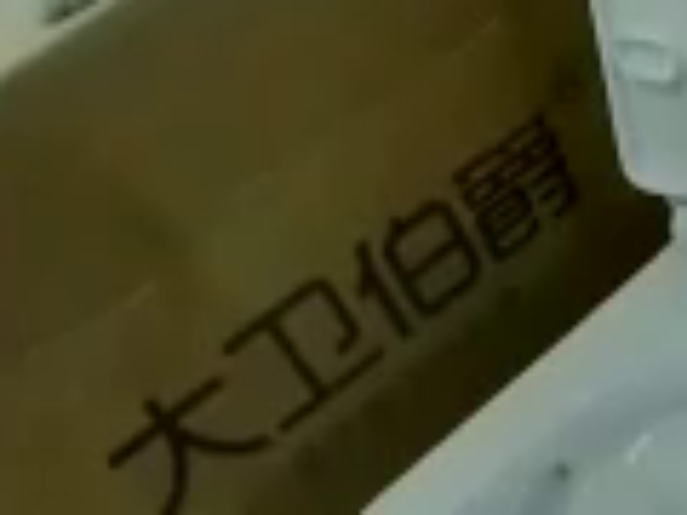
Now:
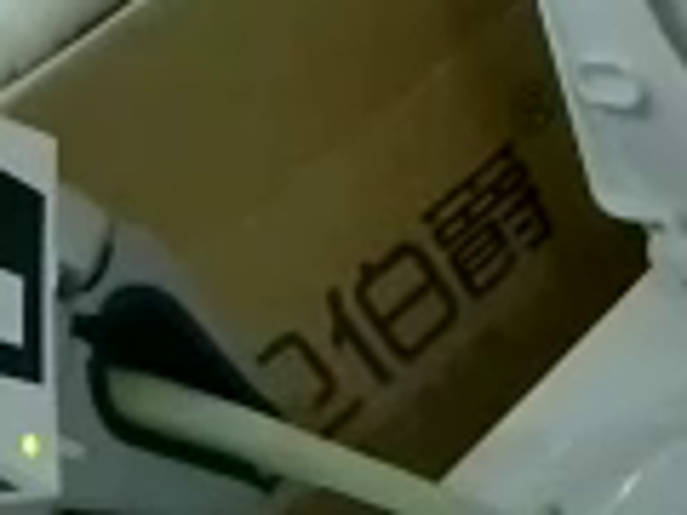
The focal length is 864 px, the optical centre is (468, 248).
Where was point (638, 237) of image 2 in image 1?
[662, 210]
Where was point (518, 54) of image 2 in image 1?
[560, 25]
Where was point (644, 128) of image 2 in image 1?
[677, 104]
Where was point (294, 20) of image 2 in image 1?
out of view
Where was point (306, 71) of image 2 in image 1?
[353, 26]
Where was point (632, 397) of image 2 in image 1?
[645, 364]
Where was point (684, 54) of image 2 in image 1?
out of view
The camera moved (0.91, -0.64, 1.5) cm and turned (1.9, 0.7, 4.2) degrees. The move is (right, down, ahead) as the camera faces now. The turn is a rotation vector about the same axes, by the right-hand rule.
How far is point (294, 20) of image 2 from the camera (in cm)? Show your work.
In image 1: out of view, so can't triangulate
Depth by eye ≈ 42.8 cm
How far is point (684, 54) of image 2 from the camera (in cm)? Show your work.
In image 1: out of view, so can't triangulate
Depth by eye ≈ 34.4 cm
